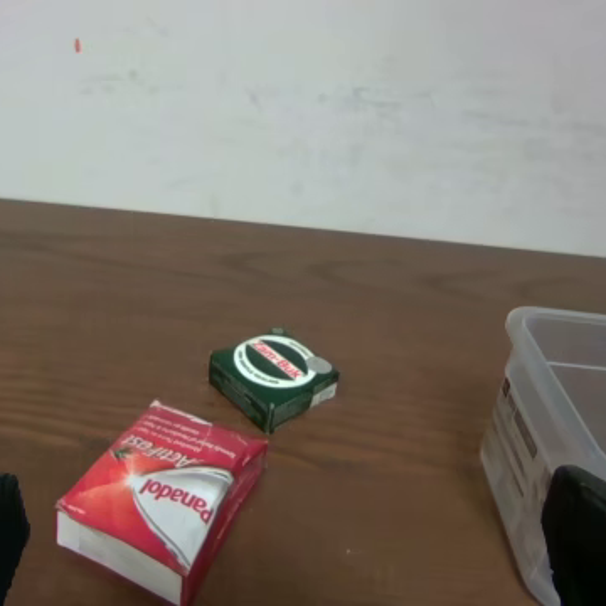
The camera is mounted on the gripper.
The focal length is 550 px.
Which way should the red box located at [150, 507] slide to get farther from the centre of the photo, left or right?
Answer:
Left
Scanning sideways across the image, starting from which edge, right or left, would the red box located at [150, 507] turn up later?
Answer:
Right
